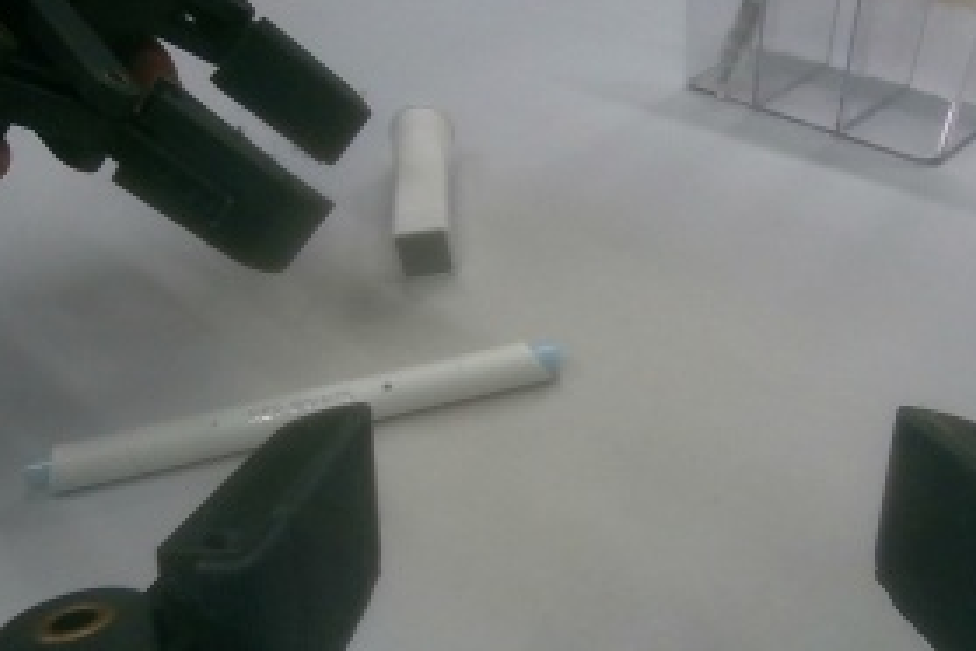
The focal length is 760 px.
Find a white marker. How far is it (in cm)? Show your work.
Position in the image: (187, 442)
Endpoints: (30, 476), (559, 358)
Apparent span = √((559 - 30)² + (476 - 358)²) = 542 px
Actual span ≈ 14.6 cm
Depth = focal length · actual span / apparent span = 760 · 14.6 / 542 = 20.5 cm
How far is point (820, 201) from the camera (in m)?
0.284
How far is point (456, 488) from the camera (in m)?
0.200
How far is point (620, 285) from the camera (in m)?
0.256
